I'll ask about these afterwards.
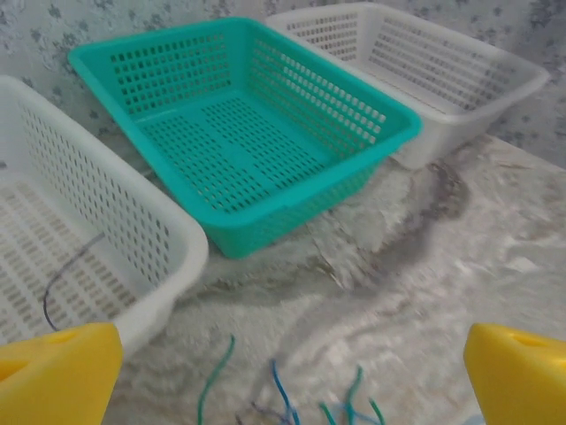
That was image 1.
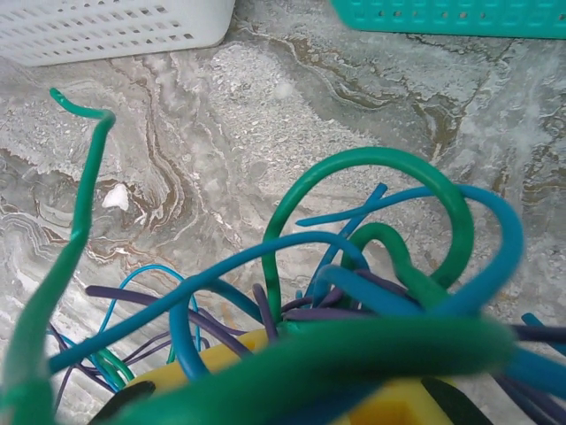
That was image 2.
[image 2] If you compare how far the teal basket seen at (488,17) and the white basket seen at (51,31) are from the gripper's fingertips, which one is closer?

The teal basket.

